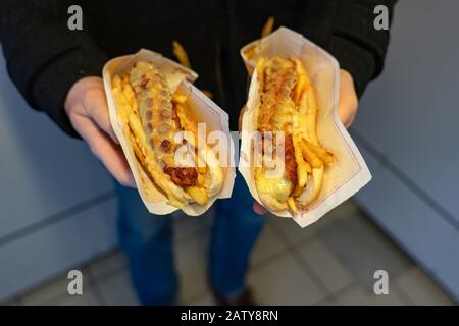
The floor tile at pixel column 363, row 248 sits 2.58 m from the camera.
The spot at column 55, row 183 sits 2.18 m from the camera.
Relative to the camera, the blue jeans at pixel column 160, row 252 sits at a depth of 2.13 m.
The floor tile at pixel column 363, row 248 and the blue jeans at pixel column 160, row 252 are 0.78 m apart.
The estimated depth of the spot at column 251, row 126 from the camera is 1.63 m.
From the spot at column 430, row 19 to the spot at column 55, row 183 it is 1.11 m.
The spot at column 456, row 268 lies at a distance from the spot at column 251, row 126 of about 0.99 m.
